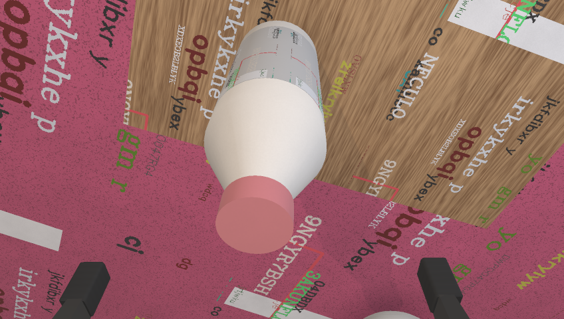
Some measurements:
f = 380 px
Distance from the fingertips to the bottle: 5.6 cm.
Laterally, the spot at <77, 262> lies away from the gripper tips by 23.0 cm to the left.
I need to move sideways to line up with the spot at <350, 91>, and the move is 6.1 cm to the right.
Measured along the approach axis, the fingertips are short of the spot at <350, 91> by 19.5 cm.
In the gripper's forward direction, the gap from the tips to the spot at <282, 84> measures 8.5 cm.
